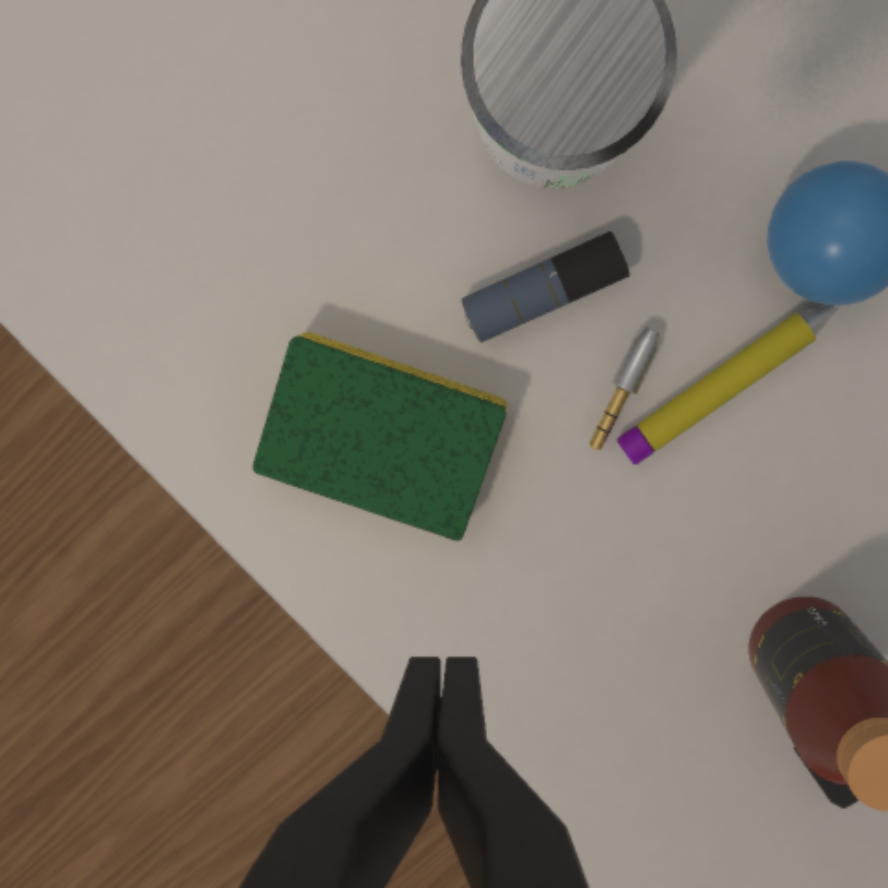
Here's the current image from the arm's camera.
From the fingertips, how far forward (along the gripper axis) is the bottle? Tell me briefly.
The bottle: 0.179 m.

Suppose you drive the end effector forward by 0.1 m. Would you still come up short of the plug at (628, 380)? True or false?
true

Is the gripper going to be short of the marker even after moving 0.2 m in the direction it points? True or false?
true

What tool-frame translation puts the tip on the ball? Tell me briefly.
Looks like 0.139 m right, 0.077 m up and 0.215 m forward.

so is the marker left of the tool tip or what
True or false?
false

